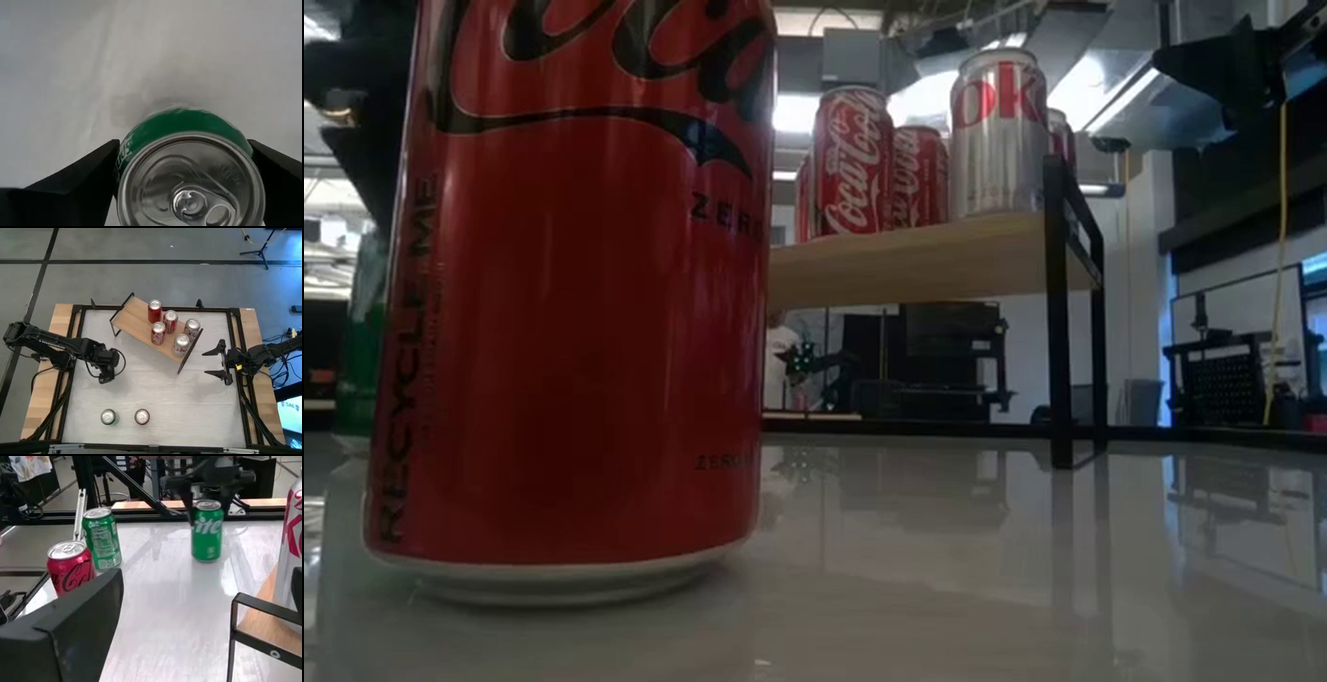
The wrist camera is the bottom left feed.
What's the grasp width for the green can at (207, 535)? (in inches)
2.5 in
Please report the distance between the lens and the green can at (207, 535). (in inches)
22.2 in
